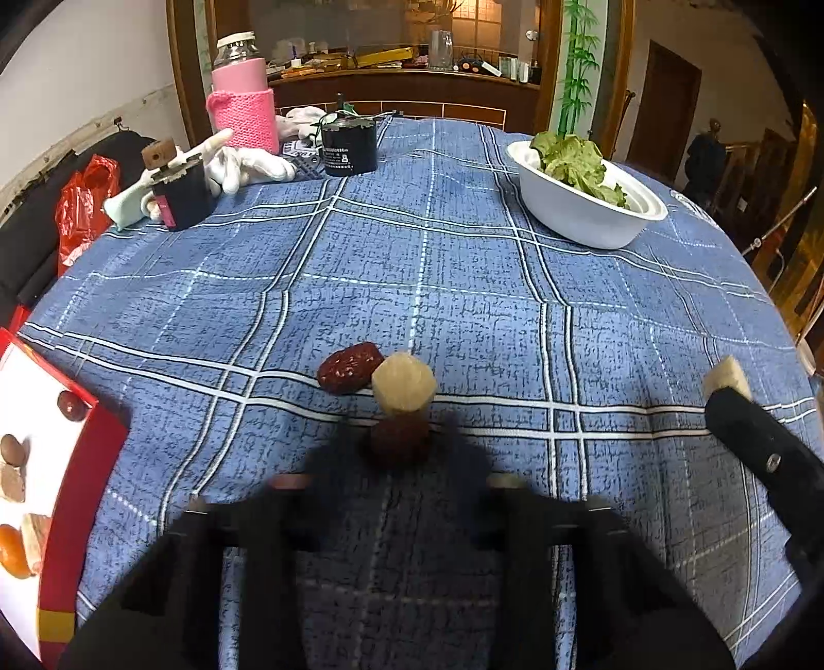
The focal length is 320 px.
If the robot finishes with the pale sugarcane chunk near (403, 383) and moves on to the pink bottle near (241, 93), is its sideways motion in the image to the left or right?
left
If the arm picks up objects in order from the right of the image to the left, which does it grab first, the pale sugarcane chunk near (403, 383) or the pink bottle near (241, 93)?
the pale sugarcane chunk
